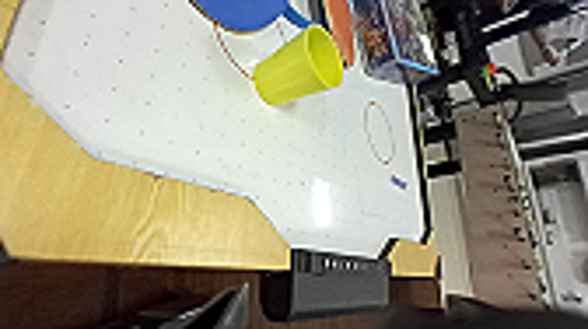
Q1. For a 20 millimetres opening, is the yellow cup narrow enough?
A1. Nope

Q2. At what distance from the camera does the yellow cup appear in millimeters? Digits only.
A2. 334

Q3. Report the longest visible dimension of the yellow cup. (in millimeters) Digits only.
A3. 101

